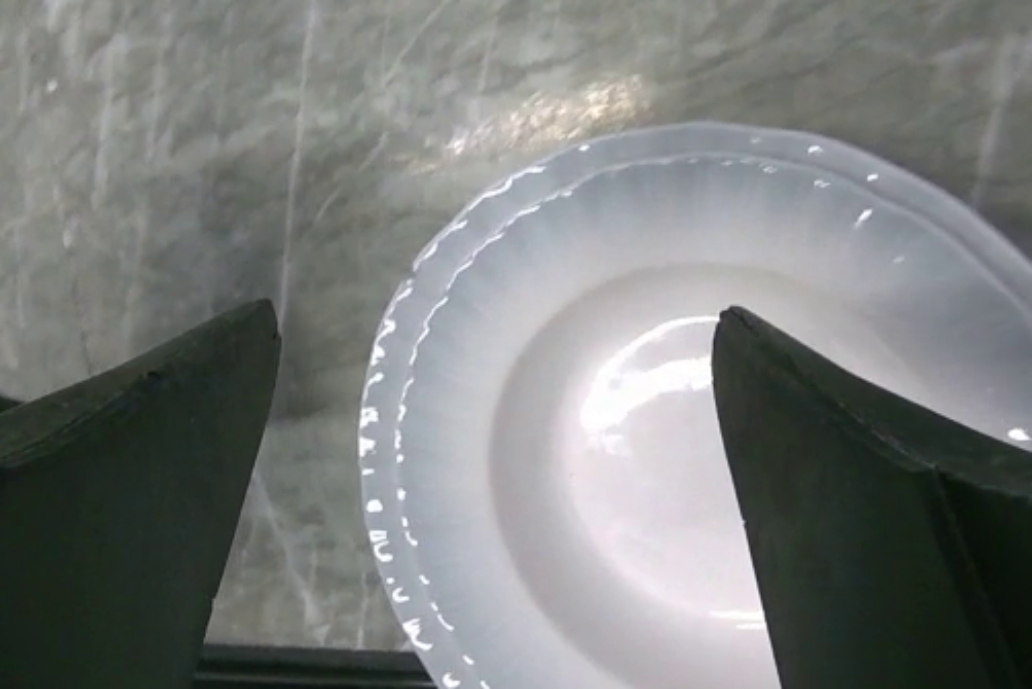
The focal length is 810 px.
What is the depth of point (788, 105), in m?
0.239
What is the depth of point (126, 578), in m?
0.095
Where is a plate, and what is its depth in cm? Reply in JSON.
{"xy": [554, 523], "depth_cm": 26.2}
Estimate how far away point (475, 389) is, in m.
0.253
